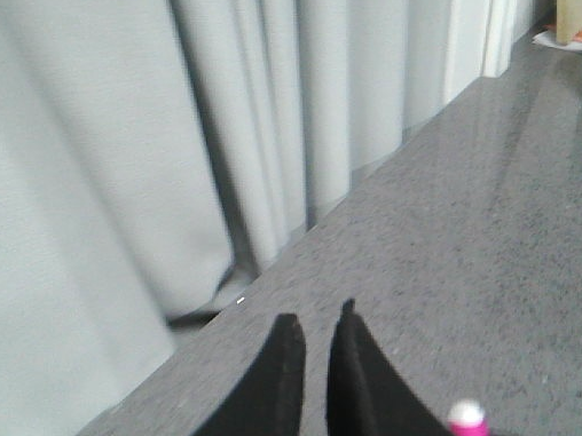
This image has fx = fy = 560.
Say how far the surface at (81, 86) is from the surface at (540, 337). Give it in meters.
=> That's roughly 0.346 m.
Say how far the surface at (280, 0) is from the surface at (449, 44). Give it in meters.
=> That's roughly 0.318 m.
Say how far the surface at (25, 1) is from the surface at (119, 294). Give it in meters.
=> That's roughly 0.169 m.
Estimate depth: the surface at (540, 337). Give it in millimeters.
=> The depth is 404 mm.
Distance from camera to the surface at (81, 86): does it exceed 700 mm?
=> nope
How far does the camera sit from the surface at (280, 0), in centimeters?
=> Around 42.4 cm.
